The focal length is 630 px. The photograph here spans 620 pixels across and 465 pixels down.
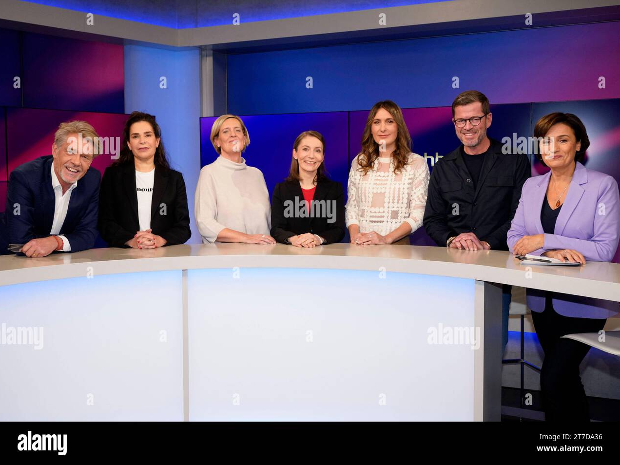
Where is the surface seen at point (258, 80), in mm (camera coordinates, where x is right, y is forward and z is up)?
(-515, 6258, 1512)

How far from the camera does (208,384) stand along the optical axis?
8.49 ft

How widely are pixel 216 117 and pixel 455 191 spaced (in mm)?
3190

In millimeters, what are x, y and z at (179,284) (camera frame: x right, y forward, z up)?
(-531, 2561, -211)

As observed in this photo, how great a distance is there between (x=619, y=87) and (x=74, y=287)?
4.47 metres

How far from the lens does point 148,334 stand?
2514 millimetres

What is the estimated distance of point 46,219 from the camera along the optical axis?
8.98ft

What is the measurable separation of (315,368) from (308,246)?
1.78ft

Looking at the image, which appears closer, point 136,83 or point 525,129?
point 525,129

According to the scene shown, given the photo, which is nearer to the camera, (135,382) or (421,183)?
(135,382)

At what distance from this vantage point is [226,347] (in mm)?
2580

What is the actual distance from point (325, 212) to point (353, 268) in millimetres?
835

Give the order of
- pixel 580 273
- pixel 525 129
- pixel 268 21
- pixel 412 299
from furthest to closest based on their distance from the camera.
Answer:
1. pixel 268 21
2. pixel 525 129
3. pixel 412 299
4. pixel 580 273

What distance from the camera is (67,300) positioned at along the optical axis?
2332 millimetres

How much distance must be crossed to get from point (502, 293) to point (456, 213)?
2.08 ft

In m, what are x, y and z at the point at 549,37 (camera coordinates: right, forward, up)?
(1.98, 5.22, 1.61)

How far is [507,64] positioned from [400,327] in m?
3.71

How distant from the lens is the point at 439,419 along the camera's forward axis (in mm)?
2402

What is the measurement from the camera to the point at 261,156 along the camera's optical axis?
5320 millimetres

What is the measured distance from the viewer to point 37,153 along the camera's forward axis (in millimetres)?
5023

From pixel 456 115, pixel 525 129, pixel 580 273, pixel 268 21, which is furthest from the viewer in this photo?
pixel 268 21

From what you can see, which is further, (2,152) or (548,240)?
(2,152)

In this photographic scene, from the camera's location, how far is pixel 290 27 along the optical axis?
541 cm
